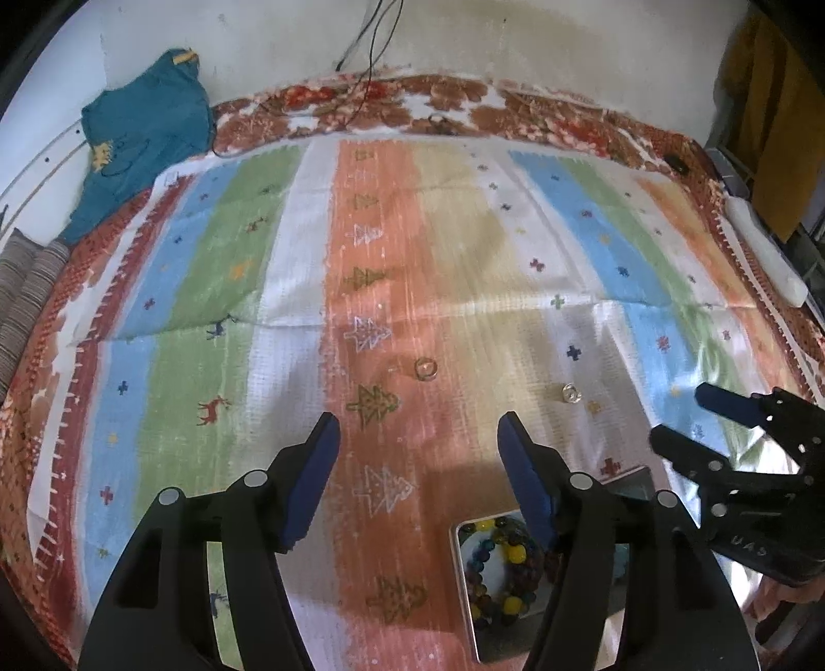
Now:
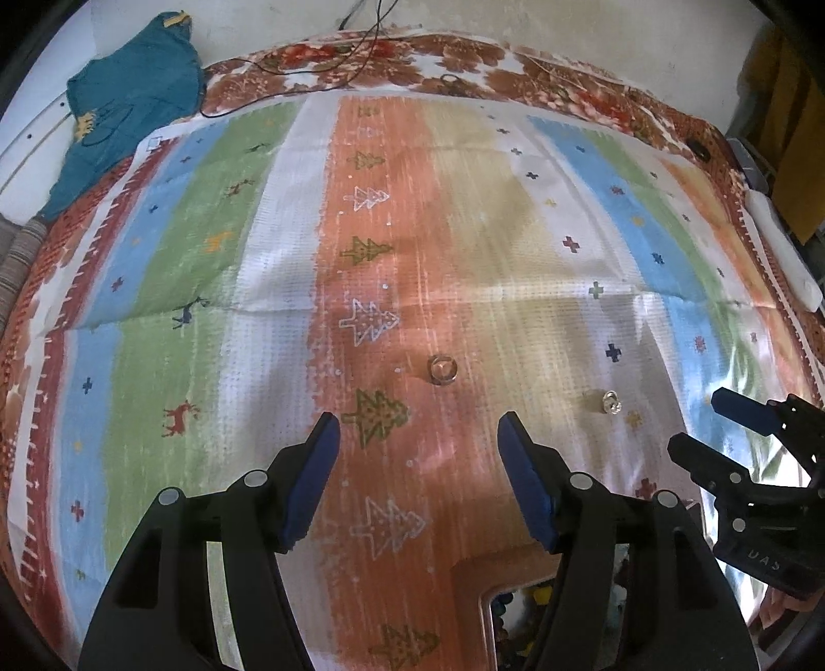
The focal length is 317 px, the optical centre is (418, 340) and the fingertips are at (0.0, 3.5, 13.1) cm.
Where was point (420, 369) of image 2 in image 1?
[409, 369]
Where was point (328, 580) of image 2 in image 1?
[333, 535]
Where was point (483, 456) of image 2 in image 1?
[459, 435]
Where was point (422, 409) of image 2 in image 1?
[409, 399]
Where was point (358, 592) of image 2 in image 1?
[358, 546]
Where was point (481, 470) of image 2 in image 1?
[457, 447]
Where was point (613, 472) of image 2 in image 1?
[576, 451]
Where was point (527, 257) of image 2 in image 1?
[497, 278]
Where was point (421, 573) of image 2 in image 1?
[410, 531]
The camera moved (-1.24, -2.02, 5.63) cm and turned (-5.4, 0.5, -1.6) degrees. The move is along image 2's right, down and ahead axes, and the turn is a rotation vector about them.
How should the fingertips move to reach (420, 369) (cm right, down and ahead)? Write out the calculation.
Same point in image 1: (409, 369)
Lens distortion: small
With the camera's turn undone = (409, 369) rotated by (5.4, -0.5, 1.6) degrees = (406, 339)
Parallax in y = 339 − 369 = -30 px
Pixels from centre = 339 − 340 = -1 px
Depth = (focal length × move down − pixels from centre × move ahead) / parallax = (317 × (-2.02) − (-1) × 5.63) / (-30) = (-640.34 − (-5.63)) / (-30) = -634.71 / (-30) = 21.2 cm
Right of the camera = (x − centre x) × depth / focal length = (420 − 418) × 21.2 / 317 = 0.1 cm
Down from the camera = (y − centre y) × depth / focal length = (369 − 340) × 21.2 / 317 = 1.9 cm
From the fingertips = (right, down, depth) − fingertips = (0.1, 1.9, 21.2) − (0.0, 3.5, 13.1) = (0.1, -1.6, 8.1) cm
If I closed now, would that point be between the fingertips? no
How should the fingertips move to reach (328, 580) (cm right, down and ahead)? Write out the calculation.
Same point in image 1: (333, 535)
Lens distortion: too large to triangulate
Depth ≈ 13.3 cm
Right of the camera ≈ -4.9 cm
Down from the camera ≈ 13.2 cm
From the fingertips = (right, down, depth) − fingertips = (-4.9, 13.2, 13.3) − (0.0, 3.5, 13.1) = (-4.9, 9.7, 0.2) cm
If I closed now, would that point be between the fingertips? no
